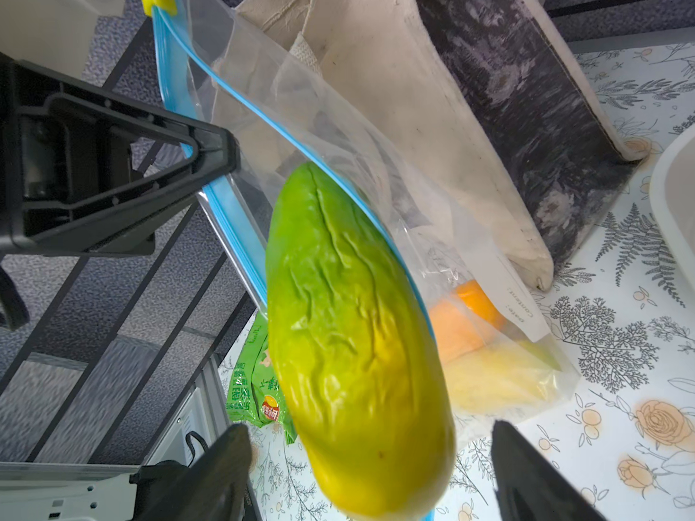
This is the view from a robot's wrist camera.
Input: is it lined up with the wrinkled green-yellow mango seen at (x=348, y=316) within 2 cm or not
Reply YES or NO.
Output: NO
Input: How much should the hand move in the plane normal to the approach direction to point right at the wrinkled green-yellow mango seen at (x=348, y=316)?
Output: left 0.6 cm; up 3.0 cm
